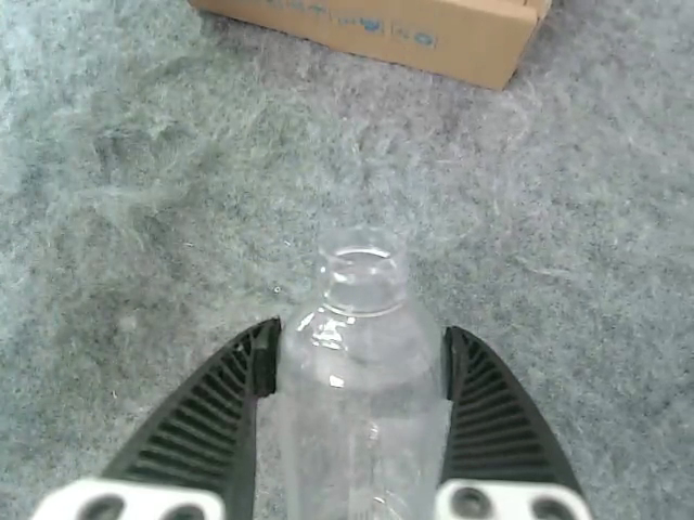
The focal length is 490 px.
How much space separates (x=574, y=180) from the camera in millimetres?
223

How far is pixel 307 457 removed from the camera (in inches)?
7.05

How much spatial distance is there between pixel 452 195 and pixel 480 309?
0.174 feet

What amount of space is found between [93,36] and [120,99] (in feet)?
0.126

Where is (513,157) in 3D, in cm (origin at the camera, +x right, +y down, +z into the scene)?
(7.2, -4.8, 22.5)

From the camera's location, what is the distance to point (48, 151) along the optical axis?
0.774 feet

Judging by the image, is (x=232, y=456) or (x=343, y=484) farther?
(x=343, y=484)

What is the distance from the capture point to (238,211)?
22.7 cm

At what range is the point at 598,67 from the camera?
0.230 m

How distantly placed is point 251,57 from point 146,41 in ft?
0.175

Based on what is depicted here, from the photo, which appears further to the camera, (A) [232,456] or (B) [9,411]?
(B) [9,411]

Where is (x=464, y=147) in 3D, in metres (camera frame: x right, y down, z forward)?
(0.050, -0.052, 0.226)

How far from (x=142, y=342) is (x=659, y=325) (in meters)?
0.228

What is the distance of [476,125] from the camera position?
0.747ft

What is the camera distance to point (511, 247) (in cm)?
21.9

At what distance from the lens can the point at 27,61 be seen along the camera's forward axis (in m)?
0.245

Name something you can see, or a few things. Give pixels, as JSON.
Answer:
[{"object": "clear plastic bottle", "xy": [362, 380]}]
